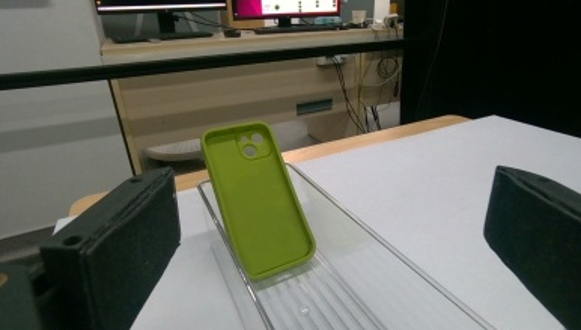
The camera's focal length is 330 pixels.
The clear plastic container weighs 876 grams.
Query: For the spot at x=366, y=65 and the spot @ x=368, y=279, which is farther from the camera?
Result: The spot at x=366, y=65 lies farther out.
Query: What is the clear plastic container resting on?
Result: The clear plastic container is resting on the white-covered table.
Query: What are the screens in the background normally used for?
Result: Displaying a computer's output
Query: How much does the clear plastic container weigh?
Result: 876 grams
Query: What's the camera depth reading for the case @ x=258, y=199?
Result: That's 0.32 m.
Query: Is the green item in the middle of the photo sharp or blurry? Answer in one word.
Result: Sharp
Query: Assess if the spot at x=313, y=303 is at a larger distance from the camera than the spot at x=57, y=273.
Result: Yes.
